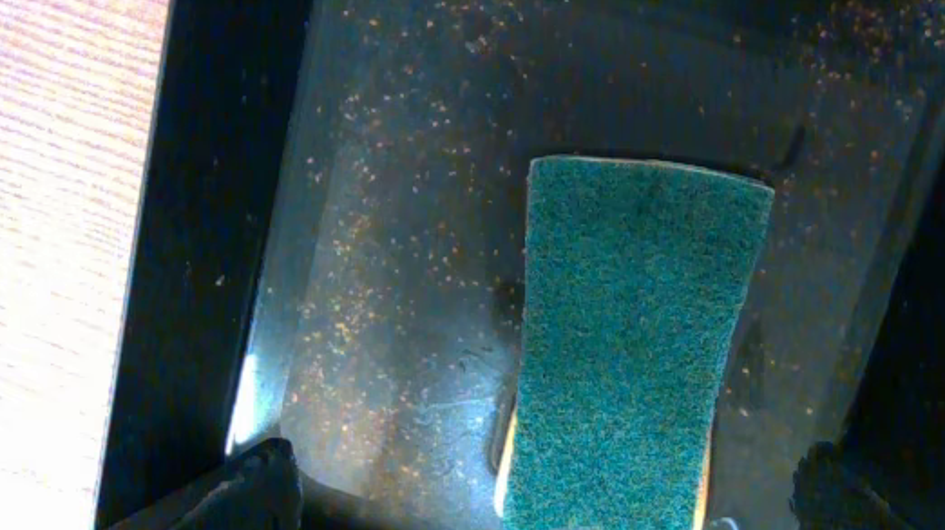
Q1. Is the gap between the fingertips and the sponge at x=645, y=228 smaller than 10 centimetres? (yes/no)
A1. yes

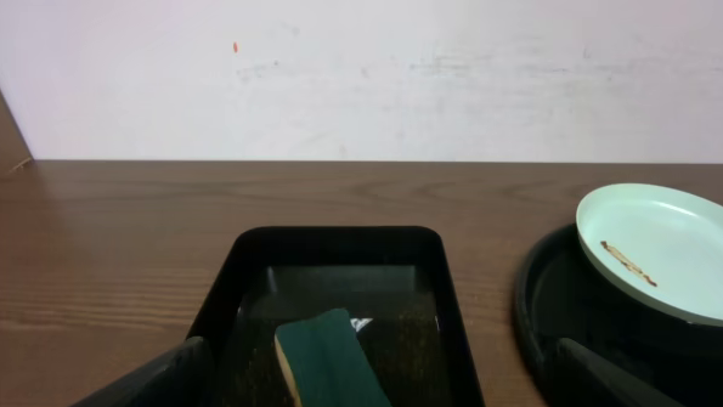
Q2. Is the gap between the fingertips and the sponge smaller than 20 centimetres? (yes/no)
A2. yes

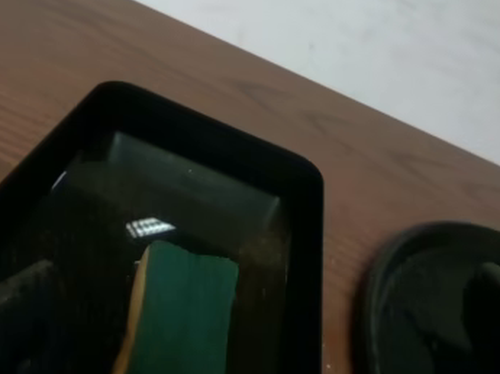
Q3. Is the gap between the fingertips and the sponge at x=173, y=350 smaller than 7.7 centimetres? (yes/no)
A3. no

